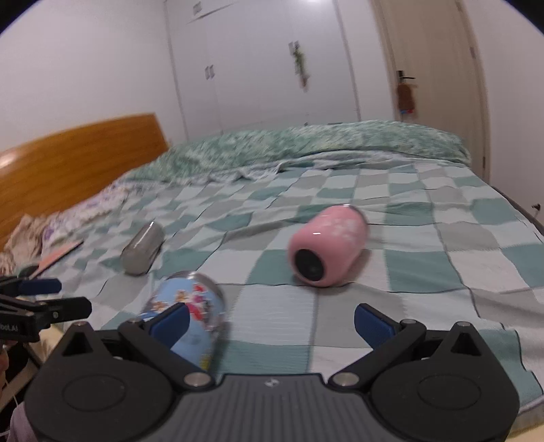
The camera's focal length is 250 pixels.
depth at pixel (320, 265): 29.5 cm.
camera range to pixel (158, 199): 96.2 cm.
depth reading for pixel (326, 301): 28.8 cm.
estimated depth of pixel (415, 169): 71.8 cm.
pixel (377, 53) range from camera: 149.3 cm.
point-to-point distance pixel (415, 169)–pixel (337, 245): 63.4 cm.
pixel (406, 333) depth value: 7.8 cm.
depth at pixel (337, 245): 28.9 cm.
